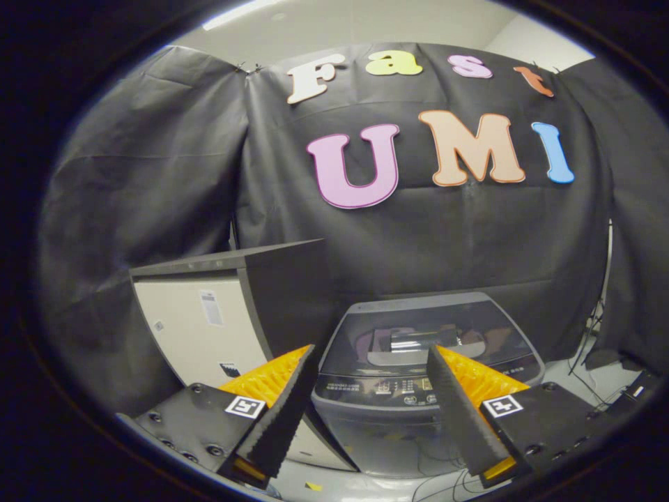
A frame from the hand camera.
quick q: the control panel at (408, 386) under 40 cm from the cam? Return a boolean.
true
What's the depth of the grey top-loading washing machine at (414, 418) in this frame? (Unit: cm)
Looks like 21.9 cm.
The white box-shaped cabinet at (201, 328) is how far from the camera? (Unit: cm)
It's 28.0 cm away.
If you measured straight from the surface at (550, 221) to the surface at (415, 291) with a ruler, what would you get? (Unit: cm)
Best guess: 53.9 cm.
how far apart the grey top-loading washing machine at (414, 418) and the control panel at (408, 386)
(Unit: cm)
They're about 6.4 cm apart.
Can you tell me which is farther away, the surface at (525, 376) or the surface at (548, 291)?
It would be the surface at (548, 291).
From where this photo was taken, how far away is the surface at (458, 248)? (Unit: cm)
59.2 cm, roughly.
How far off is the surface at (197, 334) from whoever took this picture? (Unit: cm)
That's 28.6 cm.
